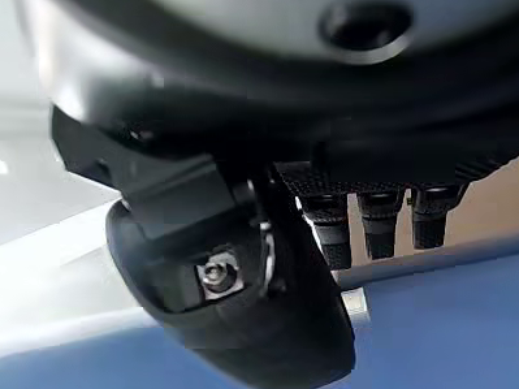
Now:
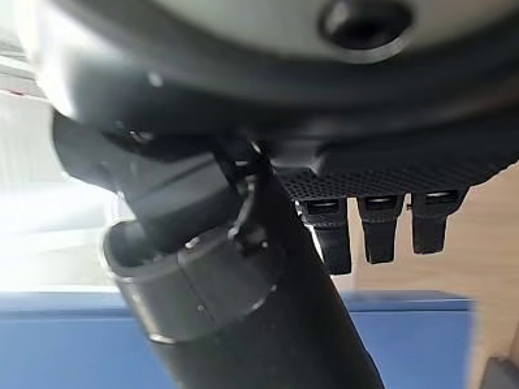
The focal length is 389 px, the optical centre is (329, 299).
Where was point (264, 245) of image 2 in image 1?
moved
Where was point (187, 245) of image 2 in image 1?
moved
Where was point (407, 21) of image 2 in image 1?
on the gripper
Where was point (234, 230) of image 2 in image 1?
moved
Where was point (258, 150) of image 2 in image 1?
on the gripper
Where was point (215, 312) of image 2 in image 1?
moved
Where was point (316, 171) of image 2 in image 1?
on the gripper
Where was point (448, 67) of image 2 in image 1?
on the gripper
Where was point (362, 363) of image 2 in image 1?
on the gripper
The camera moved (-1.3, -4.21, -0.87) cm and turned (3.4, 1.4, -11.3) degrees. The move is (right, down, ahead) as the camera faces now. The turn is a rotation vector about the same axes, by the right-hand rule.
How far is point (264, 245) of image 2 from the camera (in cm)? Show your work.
Same point in image 1: it moved, so can't triangulate
Depth by eye: about 6.0 cm
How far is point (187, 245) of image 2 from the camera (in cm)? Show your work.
Same point in image 1: it moved, so can't triangulate
Depth by eye: about 5.8 cm
